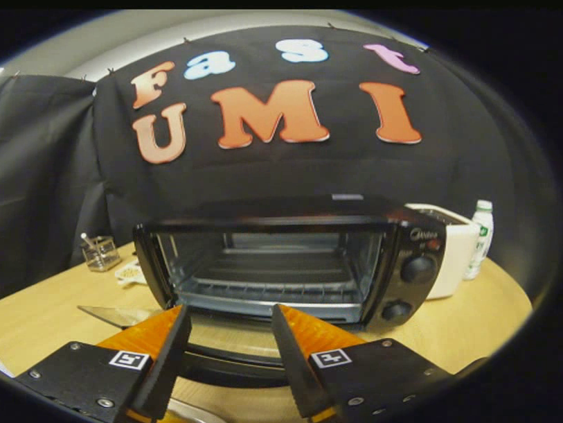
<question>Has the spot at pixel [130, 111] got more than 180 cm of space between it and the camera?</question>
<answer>no</answer>
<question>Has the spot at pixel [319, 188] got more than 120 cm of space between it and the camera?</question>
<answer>no</answer>
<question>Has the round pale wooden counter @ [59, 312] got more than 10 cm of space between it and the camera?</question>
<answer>yes</answer>
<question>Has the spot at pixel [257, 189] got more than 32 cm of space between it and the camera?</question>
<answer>yes</answer>
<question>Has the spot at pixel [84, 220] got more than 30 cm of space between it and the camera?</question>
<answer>yes</answer>
